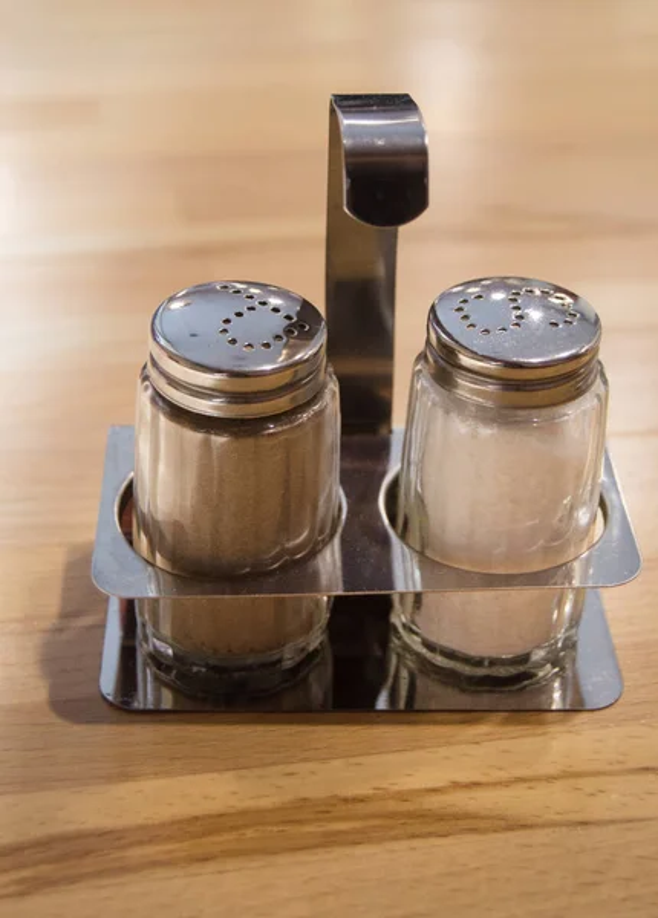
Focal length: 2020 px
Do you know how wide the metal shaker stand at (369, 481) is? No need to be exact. 116 mm.
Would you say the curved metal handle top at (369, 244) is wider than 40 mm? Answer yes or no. No.
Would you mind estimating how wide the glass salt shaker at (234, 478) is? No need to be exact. 43 mm.
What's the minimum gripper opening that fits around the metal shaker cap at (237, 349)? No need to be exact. 36 mm.
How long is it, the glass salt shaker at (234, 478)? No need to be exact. 87 mm.
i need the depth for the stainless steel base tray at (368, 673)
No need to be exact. 466 mm.
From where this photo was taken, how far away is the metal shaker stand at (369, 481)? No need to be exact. 472 mm.
